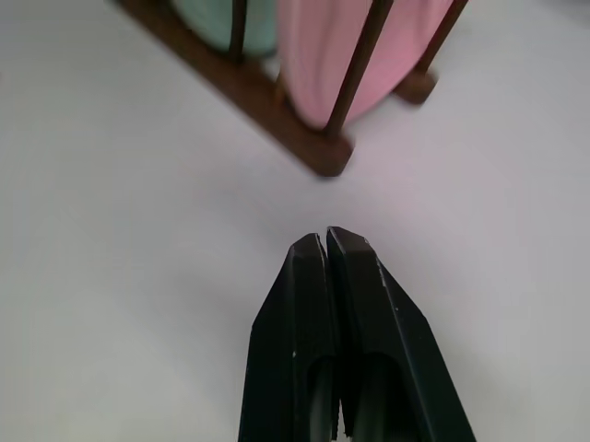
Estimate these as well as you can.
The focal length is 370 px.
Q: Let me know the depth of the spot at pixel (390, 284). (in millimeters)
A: 71 mm
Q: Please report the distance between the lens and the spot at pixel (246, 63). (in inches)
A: 9.1 in
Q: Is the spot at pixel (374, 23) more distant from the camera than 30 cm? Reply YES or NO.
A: NO
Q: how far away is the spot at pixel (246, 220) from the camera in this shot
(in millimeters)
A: 190 mm
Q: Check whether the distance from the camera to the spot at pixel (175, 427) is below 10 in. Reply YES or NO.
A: YES
